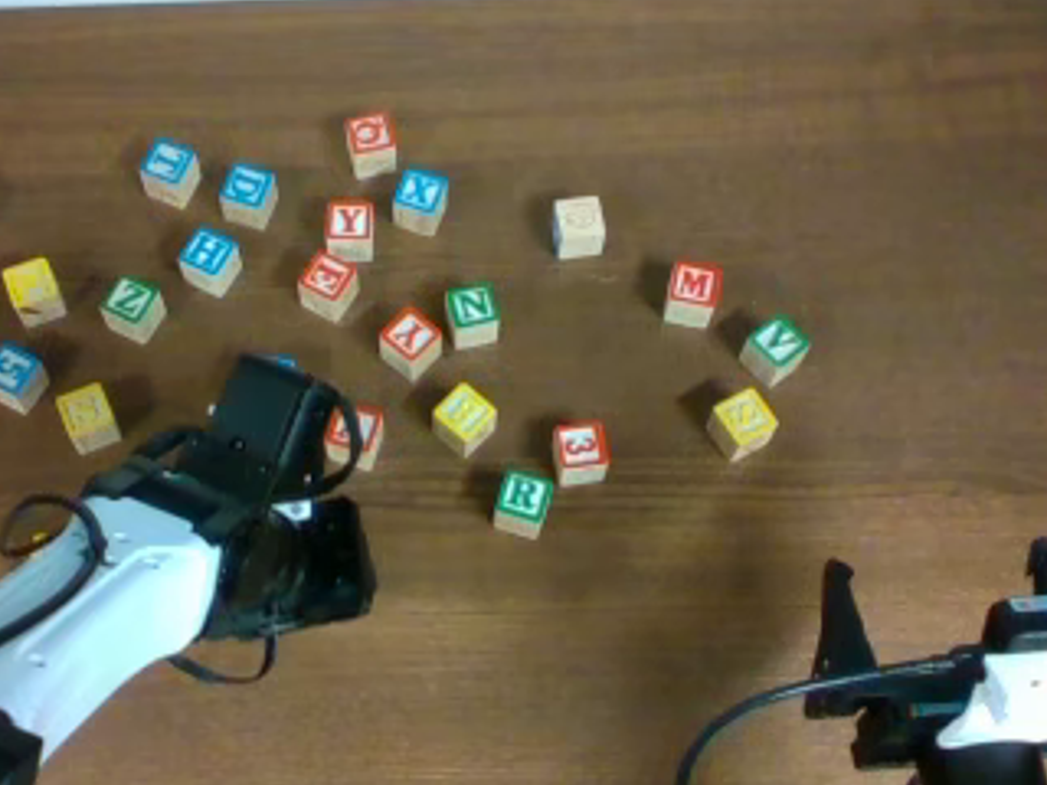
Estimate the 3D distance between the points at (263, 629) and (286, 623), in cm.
1.4
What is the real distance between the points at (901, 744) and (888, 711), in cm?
3.1
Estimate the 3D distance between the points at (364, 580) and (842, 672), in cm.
25.7
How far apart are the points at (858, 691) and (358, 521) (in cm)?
28.0
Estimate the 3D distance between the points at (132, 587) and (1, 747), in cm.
12.8
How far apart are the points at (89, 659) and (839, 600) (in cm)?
38.6
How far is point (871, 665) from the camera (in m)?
0.711
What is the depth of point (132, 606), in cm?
57.8
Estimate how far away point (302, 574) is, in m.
0.798
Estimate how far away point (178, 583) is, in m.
0.613
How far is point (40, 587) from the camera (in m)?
0.559
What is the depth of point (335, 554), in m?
0.827
